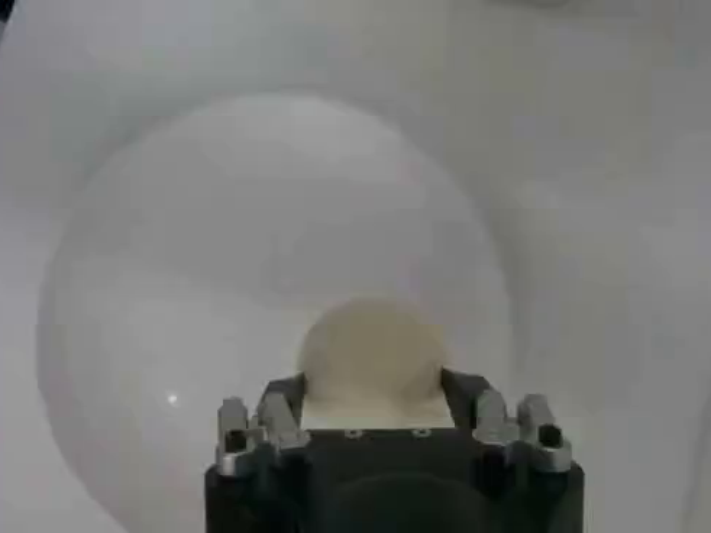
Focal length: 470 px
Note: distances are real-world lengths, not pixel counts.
est. distance the spot at pixel (257, 443) to the spot at pixel (511, 390) ... 282 mm
the spot at pixel (257, 443) depth estimate ... 125 mm
the spot at pixel (41, 136) observed depth ... 315 mm
the spot at pixel (691, 483) depth value ... 383 mm
distance from camera to the spot at pixel (351, 180) ... 335 mm
the spot at pixel (511, 390) z-depth ... 361 mm
distance between the spot at pixel (691, 483) and the spot at pixel (49, 451) ... 487 mm
camera range to the spot at pixel (662, 225) ... 395 mm
